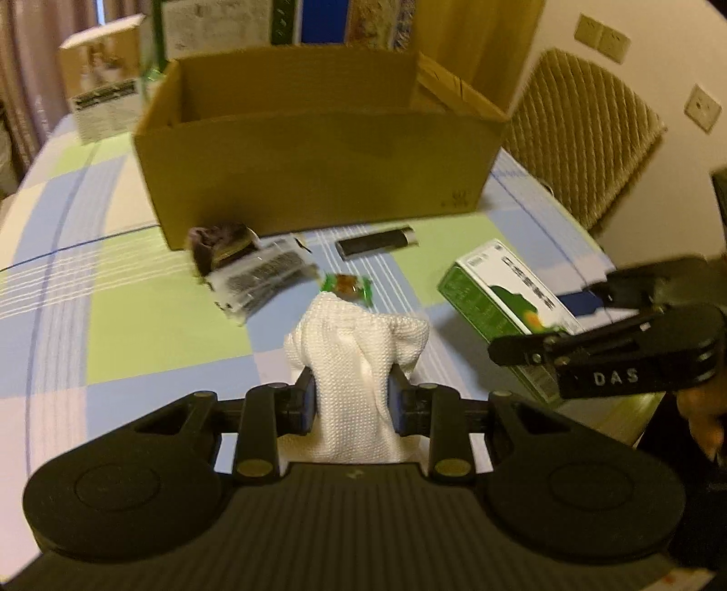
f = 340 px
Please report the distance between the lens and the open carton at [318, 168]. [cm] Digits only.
26.9
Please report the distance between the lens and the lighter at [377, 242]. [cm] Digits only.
32.3
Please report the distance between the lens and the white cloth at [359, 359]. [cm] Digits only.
14.2
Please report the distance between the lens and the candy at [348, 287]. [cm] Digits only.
27.8
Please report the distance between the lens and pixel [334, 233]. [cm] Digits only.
33.1
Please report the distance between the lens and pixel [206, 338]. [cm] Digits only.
24.6
